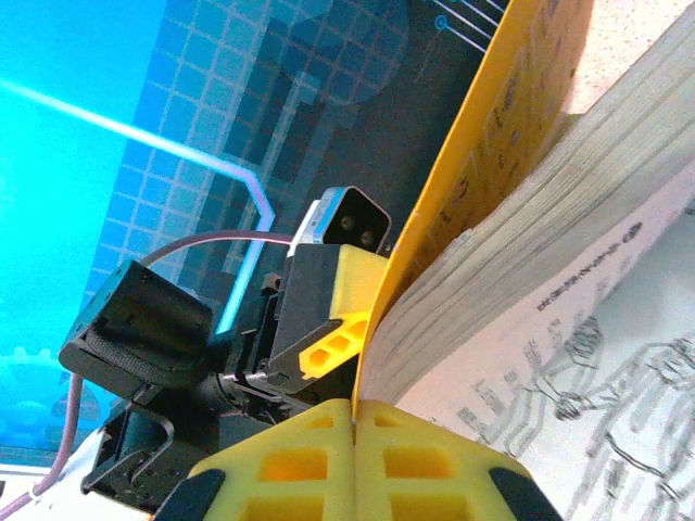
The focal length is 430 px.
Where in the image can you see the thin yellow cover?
[510, 121]

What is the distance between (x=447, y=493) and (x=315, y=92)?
0.57m

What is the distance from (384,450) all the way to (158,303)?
0.20 m

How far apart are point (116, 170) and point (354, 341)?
49.4 cm

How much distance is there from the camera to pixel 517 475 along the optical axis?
6.1cm

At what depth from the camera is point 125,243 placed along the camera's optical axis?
56.9 cm

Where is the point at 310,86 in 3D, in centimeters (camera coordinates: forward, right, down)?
(55.9, -5.2, -23.6)

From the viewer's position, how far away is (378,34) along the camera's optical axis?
0.56 metres

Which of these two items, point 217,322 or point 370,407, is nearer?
point 370,407

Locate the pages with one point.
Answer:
(565, 207)

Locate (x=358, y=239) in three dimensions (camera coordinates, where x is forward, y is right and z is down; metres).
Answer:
(0.259, 0.006, -0.015)

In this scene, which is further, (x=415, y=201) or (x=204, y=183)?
(x=415, y=201)

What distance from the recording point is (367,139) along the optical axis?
23.92 inches

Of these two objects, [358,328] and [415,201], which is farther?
[415,201]

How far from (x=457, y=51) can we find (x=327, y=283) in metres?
0.55

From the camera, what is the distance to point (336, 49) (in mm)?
550

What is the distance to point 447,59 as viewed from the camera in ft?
1.94

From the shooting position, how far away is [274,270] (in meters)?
0.65

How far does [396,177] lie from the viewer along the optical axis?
0.64 metres
